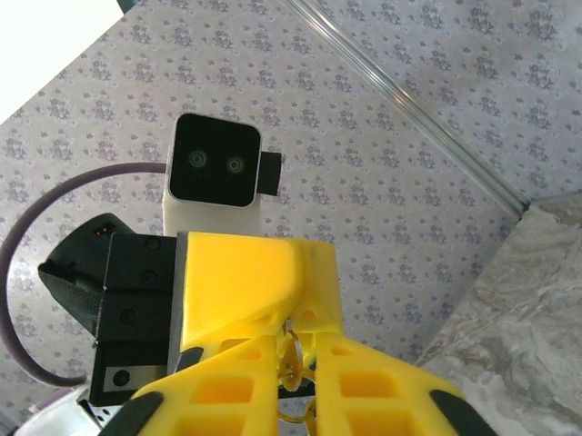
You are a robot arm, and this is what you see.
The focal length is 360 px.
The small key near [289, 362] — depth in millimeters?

86mm

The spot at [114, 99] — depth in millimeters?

730mm

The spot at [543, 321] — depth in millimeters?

510mm

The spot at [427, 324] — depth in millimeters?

771mm

